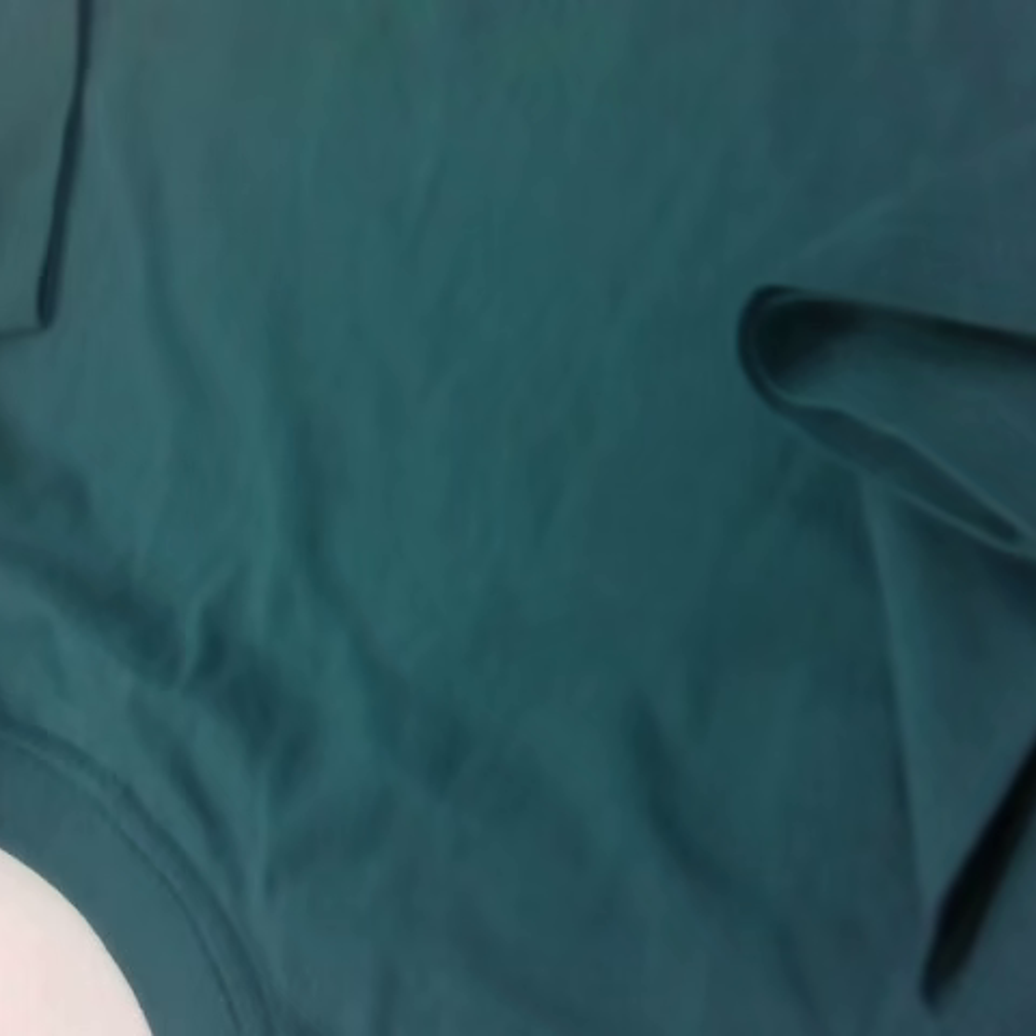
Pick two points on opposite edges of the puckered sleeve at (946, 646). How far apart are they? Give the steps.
Physical span ~ 13.6 cm
Endpoints: (946, 169), (946, 957)
Span in pixels = 957 - 169 = 788 px
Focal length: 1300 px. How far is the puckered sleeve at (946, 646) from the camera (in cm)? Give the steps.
Depth = focal length * physical span / span in pixels = 1300 * 13.6 / 788 = 22.4 cm
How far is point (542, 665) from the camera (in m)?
0.258
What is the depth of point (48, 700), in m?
0.336
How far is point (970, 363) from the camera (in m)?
0.223
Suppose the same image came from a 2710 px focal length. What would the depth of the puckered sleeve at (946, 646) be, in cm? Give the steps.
Depth = focal length * physical span / span in pixels = 2710 * 13.6 / 788 = 46.8 cm
